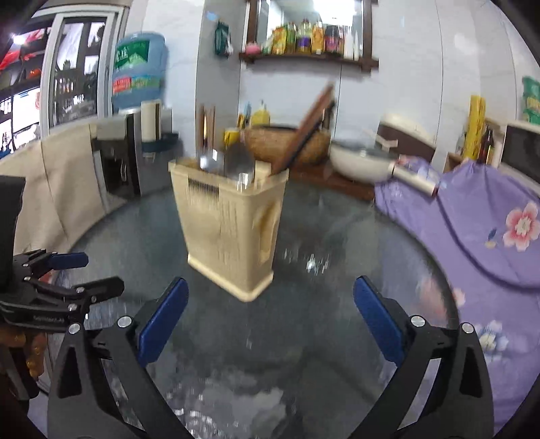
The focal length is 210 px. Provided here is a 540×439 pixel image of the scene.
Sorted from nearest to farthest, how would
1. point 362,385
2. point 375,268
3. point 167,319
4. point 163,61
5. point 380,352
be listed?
point 167,319, point 362,385, point 380,352, point 375,268, point 163,61

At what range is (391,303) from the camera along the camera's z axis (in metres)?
0.077

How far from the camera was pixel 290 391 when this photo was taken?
15.1cm

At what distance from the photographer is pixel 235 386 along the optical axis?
0.153 m

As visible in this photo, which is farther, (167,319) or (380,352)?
(380,352)

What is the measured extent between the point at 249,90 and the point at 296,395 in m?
1.318

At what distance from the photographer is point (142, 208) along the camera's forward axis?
451mm

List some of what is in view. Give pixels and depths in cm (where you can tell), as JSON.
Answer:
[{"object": "round glass table", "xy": [337, 270]}, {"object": "woven basin", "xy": [284, 141]}, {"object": "white pan", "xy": [357, 159], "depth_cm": 64.2}, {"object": "cream perforated utensil basket", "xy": [233, 230], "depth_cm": 20.5}]

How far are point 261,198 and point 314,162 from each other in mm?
693

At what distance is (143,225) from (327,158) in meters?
0.836

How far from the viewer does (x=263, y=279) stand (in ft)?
0.900

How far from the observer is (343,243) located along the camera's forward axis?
384mm

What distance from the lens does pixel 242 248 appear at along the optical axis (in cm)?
21.3

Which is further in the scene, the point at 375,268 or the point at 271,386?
the point at 375,268

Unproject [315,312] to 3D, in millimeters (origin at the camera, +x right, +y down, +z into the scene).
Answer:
(59, 121, 243)

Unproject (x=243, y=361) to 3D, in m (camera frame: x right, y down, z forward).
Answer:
(-0.028, 0.151, 0.181)

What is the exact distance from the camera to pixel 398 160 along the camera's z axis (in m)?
0.645

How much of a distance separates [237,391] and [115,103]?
3.707 feet
